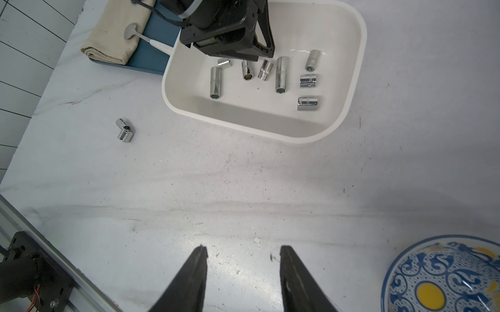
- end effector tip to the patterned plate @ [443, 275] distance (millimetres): 224
